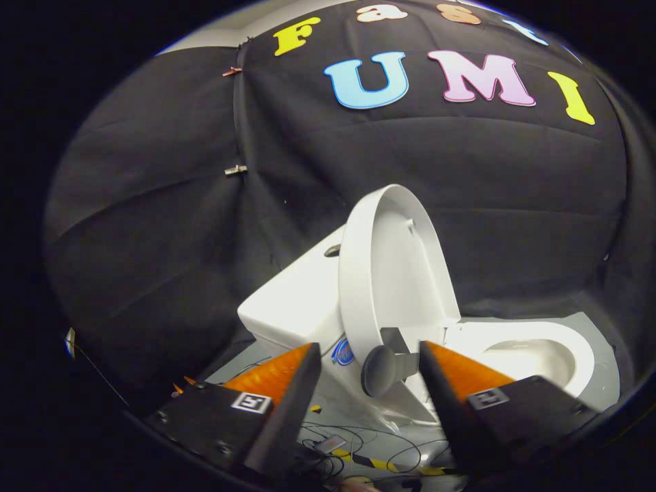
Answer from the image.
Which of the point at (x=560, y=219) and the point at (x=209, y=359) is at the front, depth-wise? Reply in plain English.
I'd say the point at (x=560, y=219).

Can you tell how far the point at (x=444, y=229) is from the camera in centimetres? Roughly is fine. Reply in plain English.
72 centimeters from the camera.

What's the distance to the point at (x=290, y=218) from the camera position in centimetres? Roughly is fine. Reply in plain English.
100 centimeters from the camera.

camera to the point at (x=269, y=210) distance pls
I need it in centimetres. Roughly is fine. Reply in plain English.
98 centimeters from the camera.

